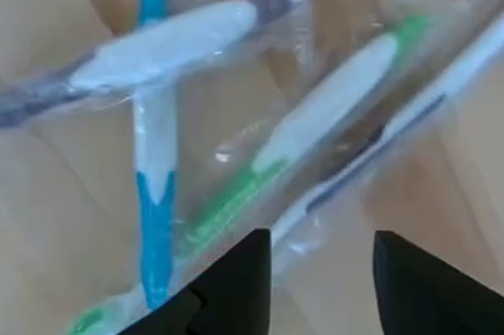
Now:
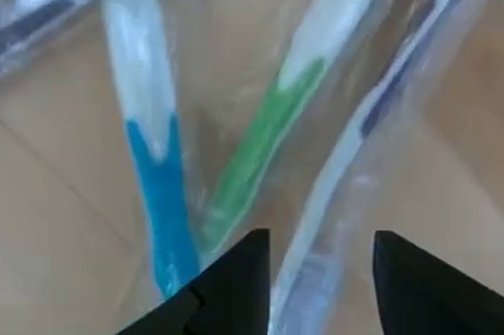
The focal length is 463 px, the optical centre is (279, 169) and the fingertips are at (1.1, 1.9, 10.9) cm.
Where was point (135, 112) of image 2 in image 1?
[144, 167]
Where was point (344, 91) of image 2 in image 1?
[293, 185]
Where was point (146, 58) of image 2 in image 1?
[160, 133]
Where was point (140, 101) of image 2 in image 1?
[150, 160]
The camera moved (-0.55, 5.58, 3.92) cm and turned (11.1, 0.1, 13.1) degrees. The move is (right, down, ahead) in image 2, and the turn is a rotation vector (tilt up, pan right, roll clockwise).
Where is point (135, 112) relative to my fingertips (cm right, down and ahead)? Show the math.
Match in image 1: (144, 167)
Lens distortion: small
Without the rotation = (144, 167) rotated by (-11.1, -0.1, -13.1) degrees = (153, 289)
Disparity in y = 289 − 112 = 177 px
Pixels from centre = 289 − 169 = 120 px
Depth = (focal length × move down − pixels from centre × move ahead) ÷ disparity = (463 × 5.58 − 120 × 3.92) ÷ 177 = (2583.54 − 470.4) ÷ 177 = 2113.14 ÷ 177 = 11.9 cm
Right of the camera = (x − centre x) × depth ÷ focal length = (135 − 279) × 11.9 ÷ 463 = -3.7 cm
Down from the camera = (y − centre y) × depth ÷ focal length = (112 − 169) × 11.9 ÷ 463 = -1.5 cm
From the fingertips = (right, down, depth) − fingertips = (-3.7, -1.5, 11.9) − (1.1, 1.9, 10.9) = (-4.8, -3.4, 1.0) cm
Between the fingers? no
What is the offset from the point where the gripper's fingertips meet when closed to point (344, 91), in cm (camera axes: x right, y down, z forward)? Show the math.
Match in image 1: (293, 185)
Lens distortion: small
Without the rotation = (293, 185) rotated by (-11.1, -0.1, -13.1) degrees = (306, 272)
Disparity in y = 272 − 91 = 181 px
Pixels from centre = 272 − 169 = 103 px
Depth = (focal length × move down − pixels from centre × move ahead) ÷ disparity = (463 × 5.58 − 103 × 3.92) ÷ 181 = (2583.54 − 403.76) ÷ 181 = 2179.78 ÷ 181 = 12.0 cm
Right of the camera = (x − centre x) × depth ÷ focal length = (344 − 279) × 12.0 ÷ 463 = 1.7 cm
Down from the camera = (y − centre y) × depth ÷ focal length = (91 − 169) × 12.0 ÷ 463 = -2.0 cm
From the fingertips = (right, down, depth) − fingertips = (1.7, -2.0, 12.0) − (1.1, 1.9, 10.9) = (0.6, -3.9, 1.1) cm
Between the fingers? no
